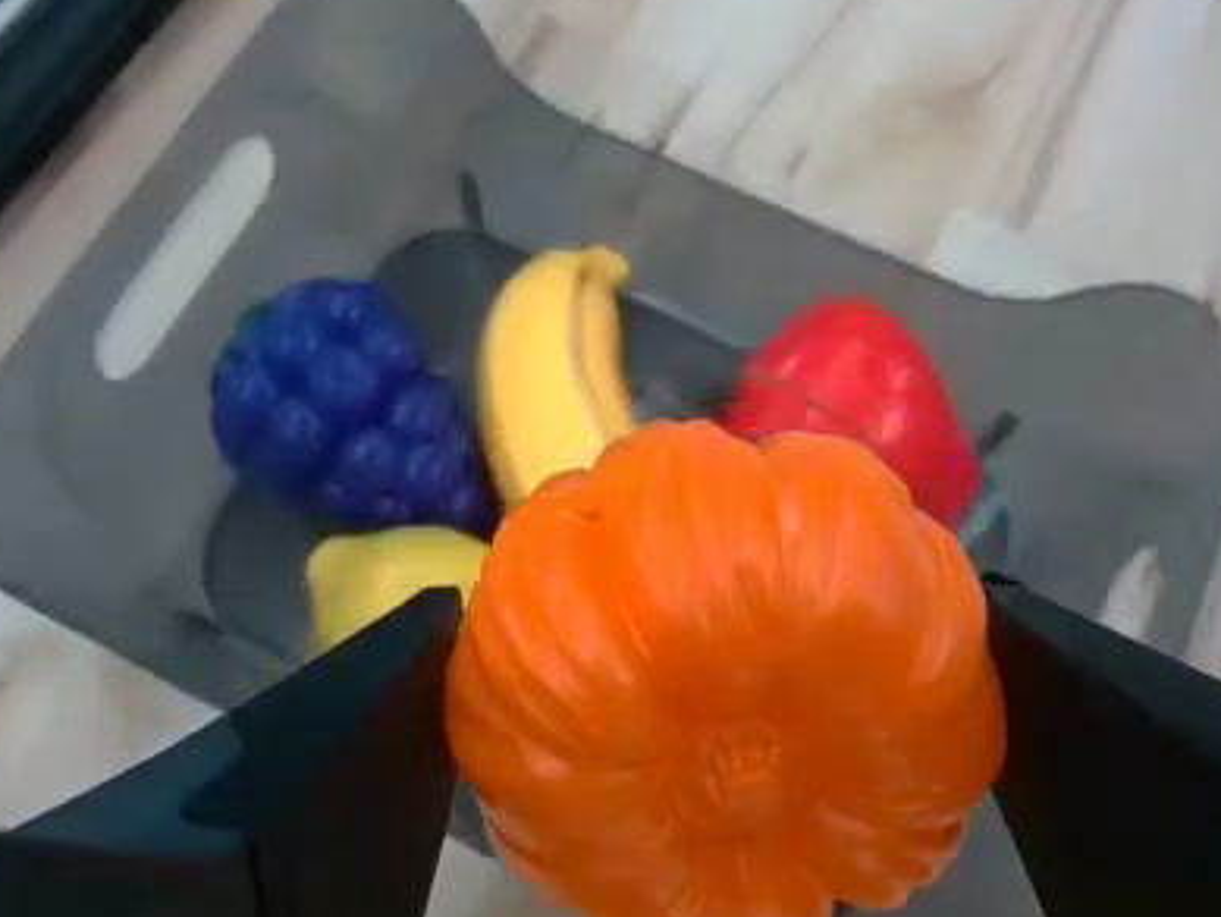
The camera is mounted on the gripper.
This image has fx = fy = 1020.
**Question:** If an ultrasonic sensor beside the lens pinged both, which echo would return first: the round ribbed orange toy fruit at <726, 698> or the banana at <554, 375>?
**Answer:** The round ribbed orange toy fruit

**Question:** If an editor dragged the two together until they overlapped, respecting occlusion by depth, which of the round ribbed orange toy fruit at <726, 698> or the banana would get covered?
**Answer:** The banana

